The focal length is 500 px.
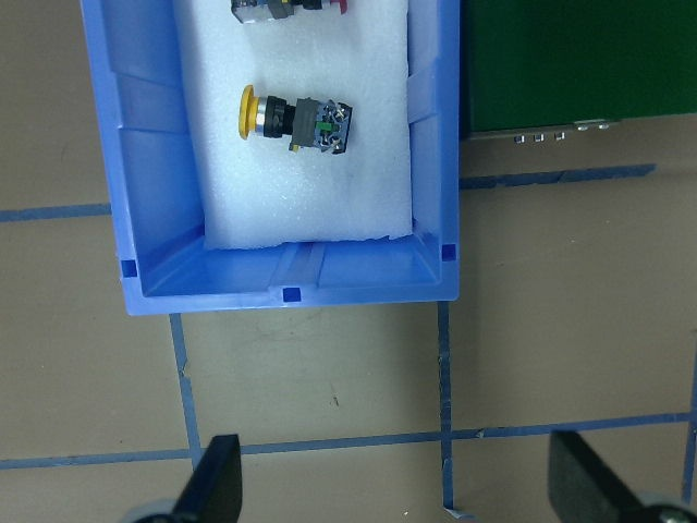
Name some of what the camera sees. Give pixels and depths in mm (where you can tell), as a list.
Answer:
- yellow button (295, 119): 358 mm
- red button (284, 10)

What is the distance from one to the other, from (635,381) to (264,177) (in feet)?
1.28

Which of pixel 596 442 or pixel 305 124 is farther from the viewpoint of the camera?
pixel 596 442

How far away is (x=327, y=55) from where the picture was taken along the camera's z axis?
375mm

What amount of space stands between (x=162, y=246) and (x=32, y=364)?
0.761ft

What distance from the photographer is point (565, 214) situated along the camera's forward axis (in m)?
0.43

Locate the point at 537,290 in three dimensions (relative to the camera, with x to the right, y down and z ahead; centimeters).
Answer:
(16.5, 2.7, 45.1)

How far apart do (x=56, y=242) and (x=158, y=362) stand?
0.447 feet

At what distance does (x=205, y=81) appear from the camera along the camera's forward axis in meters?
0.38

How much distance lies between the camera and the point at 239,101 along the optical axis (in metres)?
0.38

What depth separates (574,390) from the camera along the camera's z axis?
475mm

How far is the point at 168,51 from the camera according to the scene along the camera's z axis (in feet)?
1.16

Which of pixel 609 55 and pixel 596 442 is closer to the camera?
pixel 609 55

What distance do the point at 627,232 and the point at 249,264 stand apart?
0.33m

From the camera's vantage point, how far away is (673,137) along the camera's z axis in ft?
1.39

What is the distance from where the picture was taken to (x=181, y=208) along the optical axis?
0.37m

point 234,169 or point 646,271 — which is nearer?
point 234,169

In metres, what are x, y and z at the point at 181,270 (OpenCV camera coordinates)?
(-0.120, 0.007, 0.351)
